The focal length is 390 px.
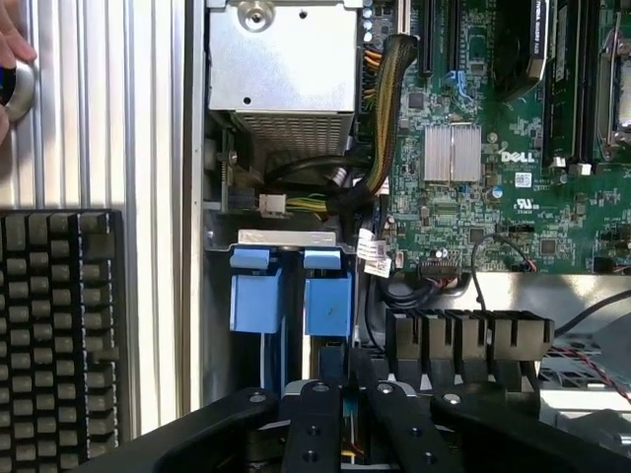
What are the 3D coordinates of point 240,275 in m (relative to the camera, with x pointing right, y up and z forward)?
(-0.034, -0.016, 0.179)

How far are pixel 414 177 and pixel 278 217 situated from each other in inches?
5.07

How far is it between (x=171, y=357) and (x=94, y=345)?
2.53 inches

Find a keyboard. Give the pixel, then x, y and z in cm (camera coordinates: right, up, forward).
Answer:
(59, 334), at (-20.7, -7.6, 31.1)

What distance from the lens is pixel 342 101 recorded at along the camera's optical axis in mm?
164

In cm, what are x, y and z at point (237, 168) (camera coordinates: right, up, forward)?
(-4.1, 3.8, 20.5)

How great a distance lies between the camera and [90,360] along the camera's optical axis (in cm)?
31.5

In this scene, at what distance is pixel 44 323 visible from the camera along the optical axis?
12.20 inches

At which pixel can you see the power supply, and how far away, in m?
(281,59), 0.164 m

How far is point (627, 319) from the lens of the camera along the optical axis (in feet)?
0.848

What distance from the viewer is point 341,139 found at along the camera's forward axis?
0.712ft

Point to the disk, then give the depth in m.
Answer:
(327, 297), 0.178 m

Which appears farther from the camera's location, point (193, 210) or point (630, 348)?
point (630, 348)

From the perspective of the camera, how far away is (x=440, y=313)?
10.00 inches

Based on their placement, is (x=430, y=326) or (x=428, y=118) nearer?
(x=430, y=326)

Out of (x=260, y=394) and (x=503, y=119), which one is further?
(x=503, y=119)

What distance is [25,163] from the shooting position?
0.339m

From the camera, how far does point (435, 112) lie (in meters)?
0.309

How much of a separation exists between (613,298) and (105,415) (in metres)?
0.404

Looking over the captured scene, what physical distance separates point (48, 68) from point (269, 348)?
0.322 m

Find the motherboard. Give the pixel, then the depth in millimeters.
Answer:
(494, 147), 309 millimeters
